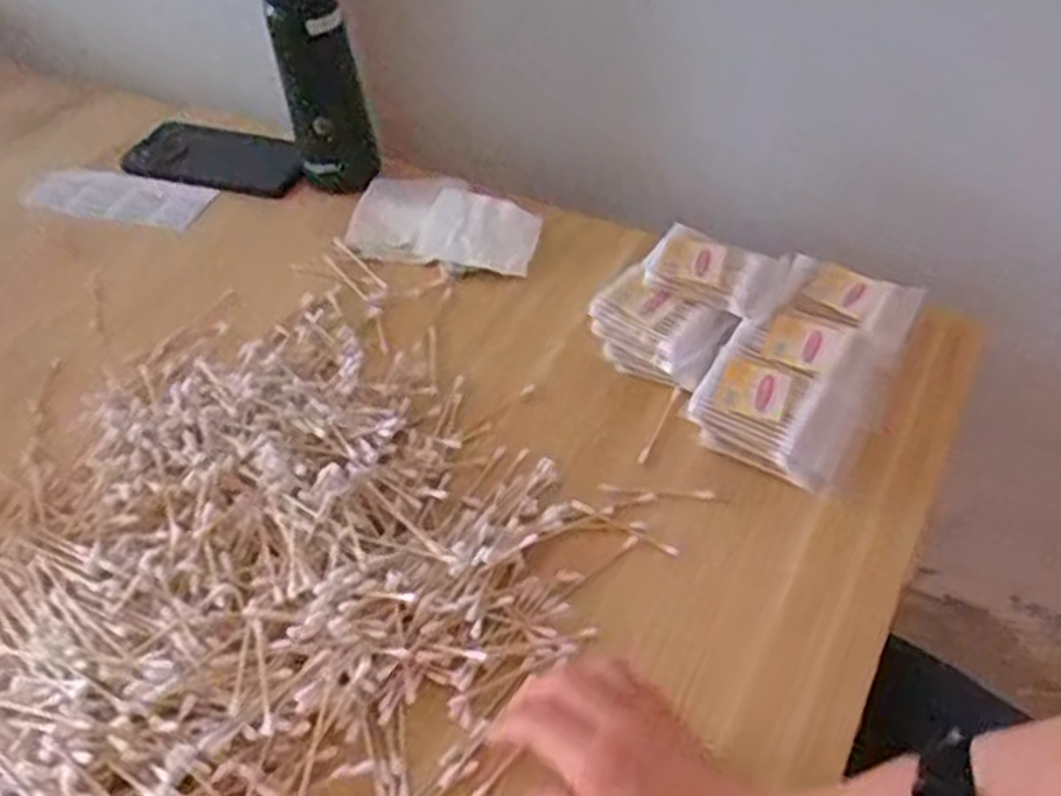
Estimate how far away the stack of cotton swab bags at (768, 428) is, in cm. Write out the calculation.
Opposite edges: (688, 406), (860, 438)
Actual span ≈ 10.4 cm
Span in pixels = √((860 - 688)² + (438 - 406)²) = 175 px
Focal length ≈ 930 px
Distance = focal length × actual span / span in pixels = 930 × 10.4 / 175 = 55.3 cm
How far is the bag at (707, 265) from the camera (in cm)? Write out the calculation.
Opposite edges: (651, 250), (768, 291)
Actual span ≈ 8.0 cm
Span in pixels = √((768 - 651)² + (291 - 250)²) = 124 px
Distance = focal length × actual span / span in pixels = 930 × 8.0 / 124 = 60.0 cm
